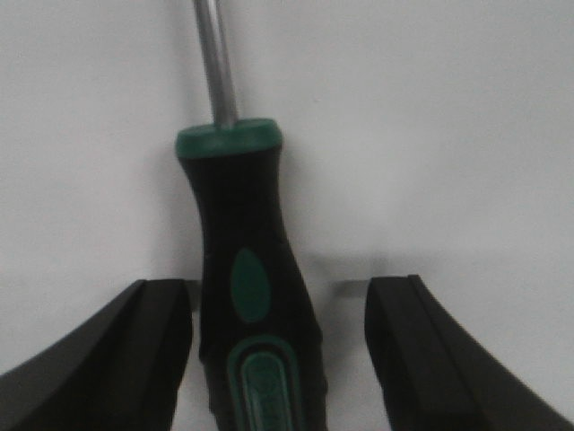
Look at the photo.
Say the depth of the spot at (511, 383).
0.070 metres

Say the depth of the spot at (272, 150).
0.098 metres

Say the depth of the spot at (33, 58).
0.108 metres

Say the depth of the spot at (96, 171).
0.117 metres

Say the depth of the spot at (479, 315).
0.128 metres

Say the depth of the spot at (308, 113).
0.112 metres

